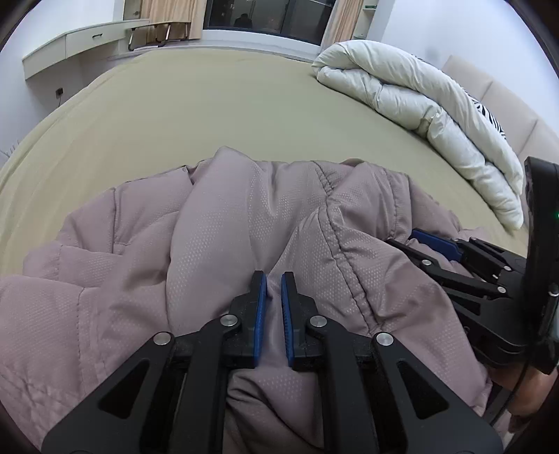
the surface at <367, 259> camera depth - 11.9 cm
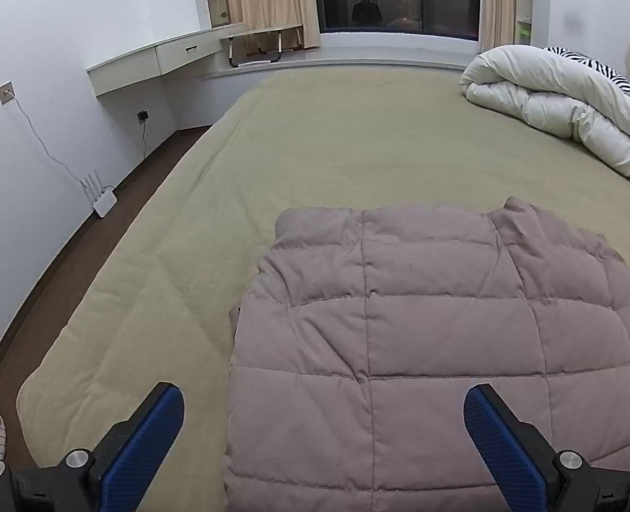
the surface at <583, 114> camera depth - 57.8 cm
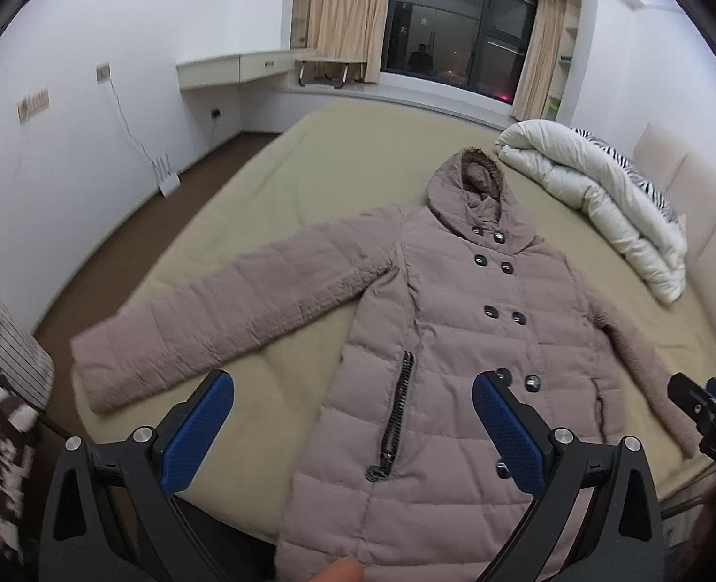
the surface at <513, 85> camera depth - 247.0 cm
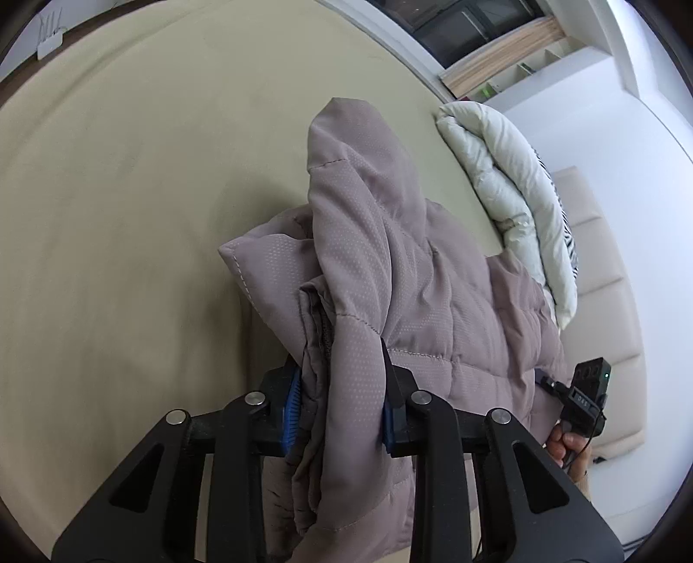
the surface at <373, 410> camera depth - 7.9 cm
